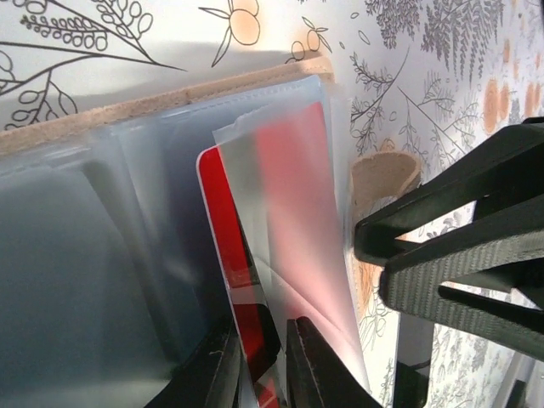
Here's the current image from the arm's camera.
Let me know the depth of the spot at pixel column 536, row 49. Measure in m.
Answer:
About 0.388 m.
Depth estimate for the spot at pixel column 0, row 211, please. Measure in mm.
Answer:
About 59 mm.
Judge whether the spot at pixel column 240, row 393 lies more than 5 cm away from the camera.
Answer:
Yes.
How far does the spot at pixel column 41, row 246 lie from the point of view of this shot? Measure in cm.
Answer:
About 6.4 cm.
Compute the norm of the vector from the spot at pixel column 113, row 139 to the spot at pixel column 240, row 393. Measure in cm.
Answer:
About 6.6 cm.
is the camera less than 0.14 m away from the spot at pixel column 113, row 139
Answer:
Yes.
